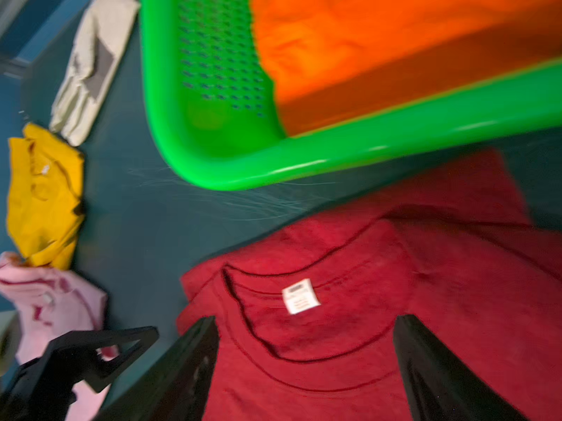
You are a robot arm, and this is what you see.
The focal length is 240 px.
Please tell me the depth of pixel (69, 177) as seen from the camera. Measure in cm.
The z-distance from the camera to pixel (69, 177) is 43.2 cm.
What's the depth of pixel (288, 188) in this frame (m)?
The distance between the lens and pixel (288, 188) is 0.215 m.
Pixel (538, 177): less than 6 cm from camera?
No.
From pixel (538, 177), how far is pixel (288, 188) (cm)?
Pixel (538, 177) and pixel (288, 188) are 16.8 cm apart.
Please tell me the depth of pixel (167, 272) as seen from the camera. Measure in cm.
Pixel (167, 272) sits 30.0 cm from the camera.
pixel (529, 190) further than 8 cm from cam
Yes.
